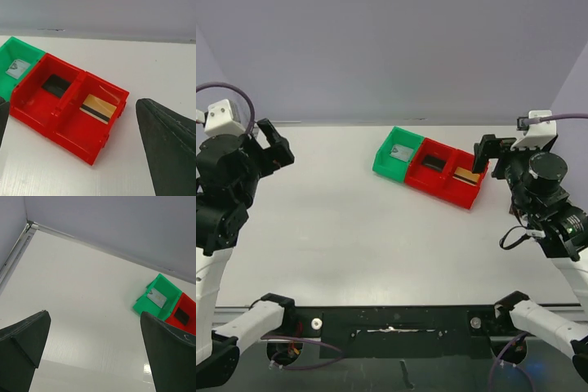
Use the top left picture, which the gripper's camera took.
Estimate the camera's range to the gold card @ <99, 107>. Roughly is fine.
58 cm
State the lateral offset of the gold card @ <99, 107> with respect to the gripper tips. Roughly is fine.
Right 6 cm
